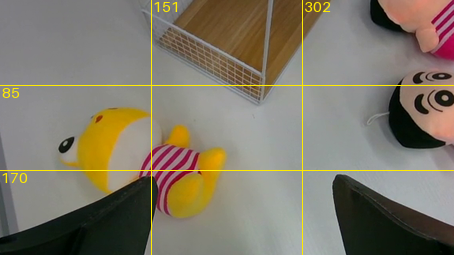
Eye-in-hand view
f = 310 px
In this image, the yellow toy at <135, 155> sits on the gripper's left.
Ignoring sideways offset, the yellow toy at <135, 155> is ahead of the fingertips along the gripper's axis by 0.138 metres.
